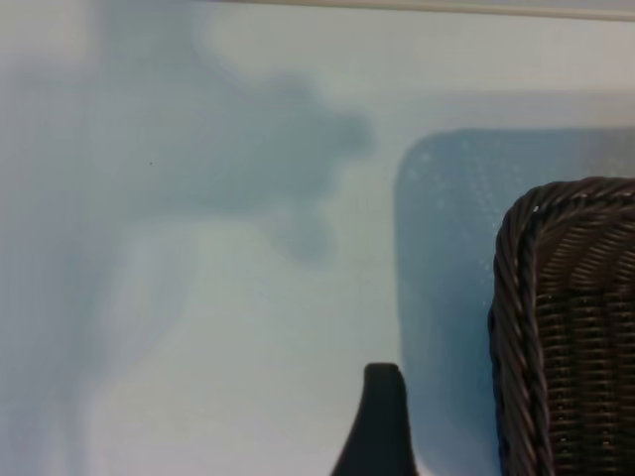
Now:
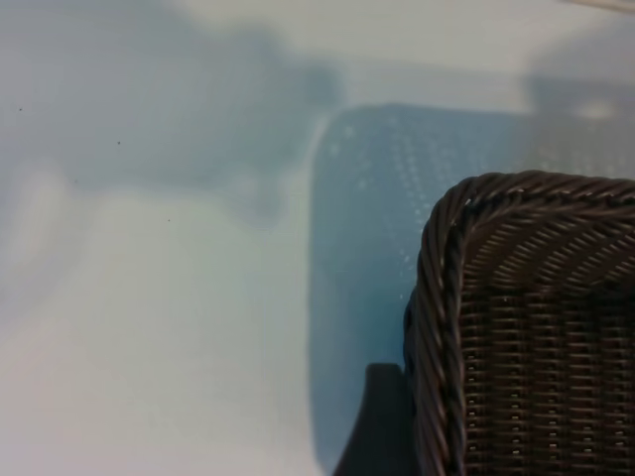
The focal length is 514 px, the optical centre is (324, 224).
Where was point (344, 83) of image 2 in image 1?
[416, 117]
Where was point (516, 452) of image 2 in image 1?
[606, 443]
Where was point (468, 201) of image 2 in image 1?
[536, 208]
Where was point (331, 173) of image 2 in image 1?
[411, 195]
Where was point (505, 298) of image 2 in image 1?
[585, 299]
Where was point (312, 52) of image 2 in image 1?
[386, 93]
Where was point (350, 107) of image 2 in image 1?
[423, 137]
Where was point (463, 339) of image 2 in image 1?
[546, 336]
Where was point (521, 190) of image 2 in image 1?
[584, 195]
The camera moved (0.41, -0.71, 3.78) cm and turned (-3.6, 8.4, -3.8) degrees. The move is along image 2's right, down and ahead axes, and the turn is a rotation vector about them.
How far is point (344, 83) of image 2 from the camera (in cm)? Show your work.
In image 1: (416, 117)
Lens distortion: small
Corrected for the turn = (416, 117) rotated by (3.6, -8.4, 3.8) degrees = (348, 89)
Parallax in y = 89 - 83 = 6 px, too small to triangulate
Depth by eye ≈ 25.5 cm
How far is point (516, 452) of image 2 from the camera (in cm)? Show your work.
In image 1: (606, 443)
Lens distortion: small
Corrected for the turn = (606, 443) rotated by (3.6, -8.4, 3.8) degrees = (497, 408)
Parallax in y = 408 - 452 = -44 px
Pixels from centre = 408 - 224 = 184 px
Depth = (focal length × move down - pixels from centre × move ahead) / parallax = (514 × (-0.71) - 184 × 3.78) / (-44) = (-364.94 - 695.52) / (-44) = -1060.46 / (-44) = 24.1 cm
